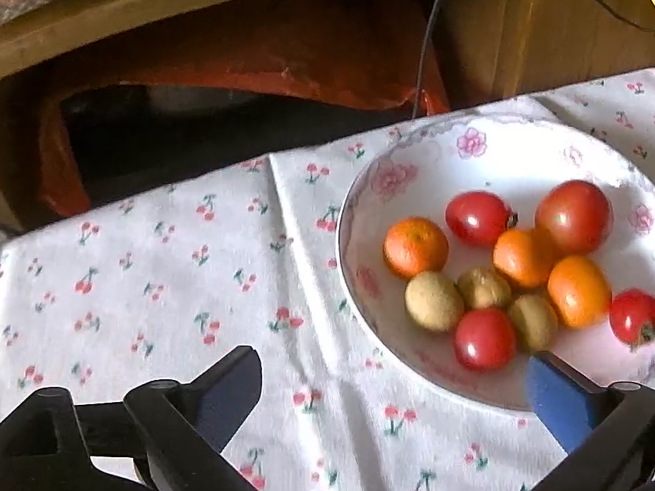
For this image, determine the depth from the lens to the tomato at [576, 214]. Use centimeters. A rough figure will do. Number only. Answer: 24
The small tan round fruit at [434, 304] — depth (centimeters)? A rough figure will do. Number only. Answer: 22
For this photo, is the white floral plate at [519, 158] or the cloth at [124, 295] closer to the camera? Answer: cloth
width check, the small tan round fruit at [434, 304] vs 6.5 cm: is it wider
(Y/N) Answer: N
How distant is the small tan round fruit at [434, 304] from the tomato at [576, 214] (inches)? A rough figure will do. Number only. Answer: 3
